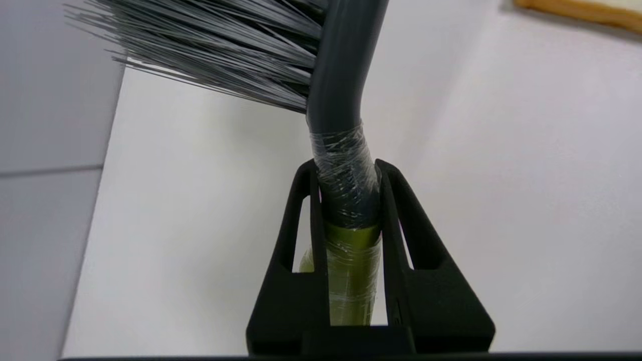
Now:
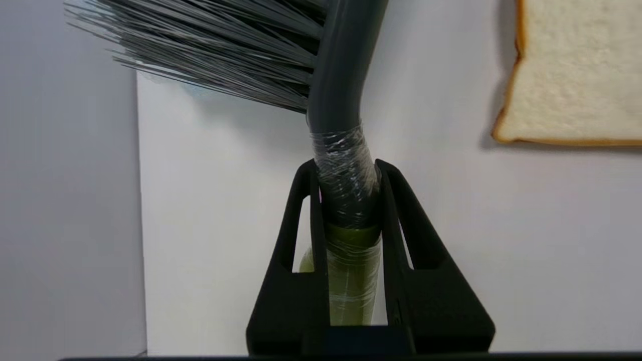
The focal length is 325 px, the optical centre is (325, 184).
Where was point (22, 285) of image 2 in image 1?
out of view
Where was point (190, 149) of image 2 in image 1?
out of view
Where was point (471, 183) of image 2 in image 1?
[480, 41]
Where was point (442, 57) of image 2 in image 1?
out of view
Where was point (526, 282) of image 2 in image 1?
[497, 131]
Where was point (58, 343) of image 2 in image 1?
[21, 120]
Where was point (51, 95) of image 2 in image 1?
out of view
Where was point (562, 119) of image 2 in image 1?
out of view
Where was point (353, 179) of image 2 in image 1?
on the gripper
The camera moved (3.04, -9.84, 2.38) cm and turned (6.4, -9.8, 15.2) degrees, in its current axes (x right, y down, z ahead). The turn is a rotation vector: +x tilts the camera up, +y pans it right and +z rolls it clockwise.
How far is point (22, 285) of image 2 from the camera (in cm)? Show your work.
In image 1: out of view, so can't triangulate
Depth by eye ~ 25.3 cm
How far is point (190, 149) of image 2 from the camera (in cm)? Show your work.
In image 1: out of view, so can't triangulate
Depth by eye ~ 28.8 cm
